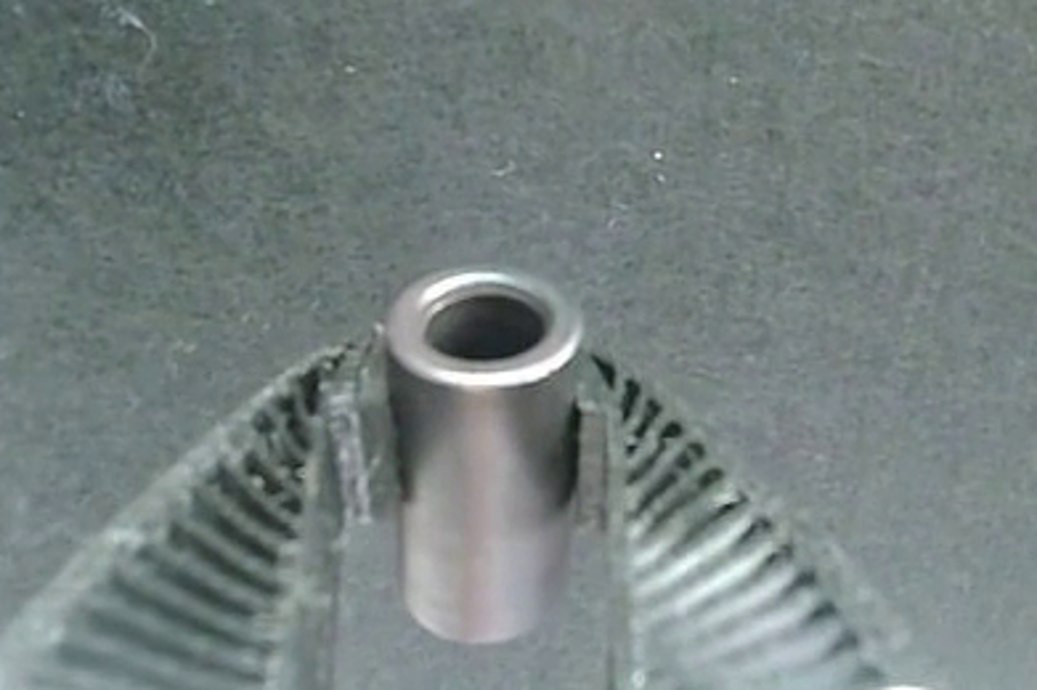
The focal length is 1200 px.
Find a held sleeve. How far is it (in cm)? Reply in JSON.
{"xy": [484, 484], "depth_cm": 12.1}
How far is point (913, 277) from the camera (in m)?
0.237
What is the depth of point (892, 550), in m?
0.239
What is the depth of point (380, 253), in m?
0.206
